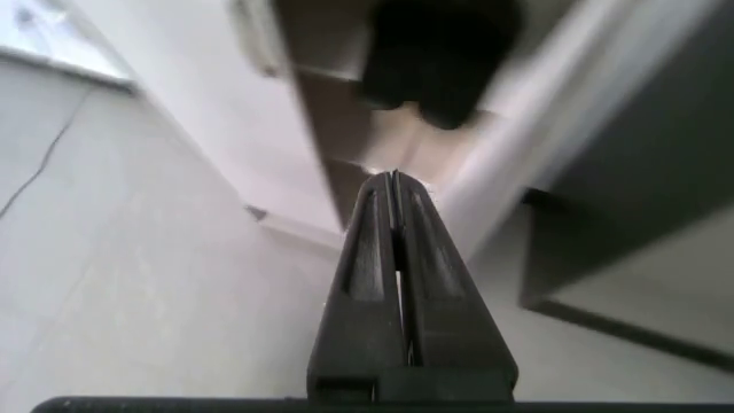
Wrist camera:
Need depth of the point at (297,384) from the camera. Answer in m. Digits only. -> 0.896
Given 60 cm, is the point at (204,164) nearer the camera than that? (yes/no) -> No
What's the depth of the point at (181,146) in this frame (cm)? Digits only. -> 119.1
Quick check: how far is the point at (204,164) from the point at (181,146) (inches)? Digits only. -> 4.3
